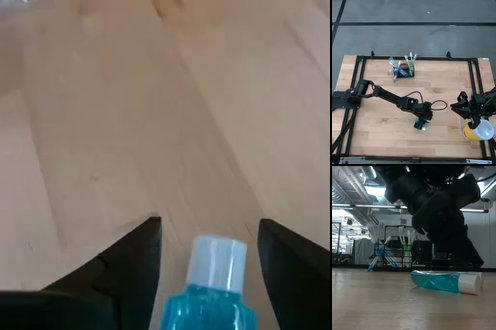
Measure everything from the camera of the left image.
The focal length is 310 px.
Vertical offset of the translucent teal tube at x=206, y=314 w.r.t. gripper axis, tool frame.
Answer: Down by 1.3 inches.
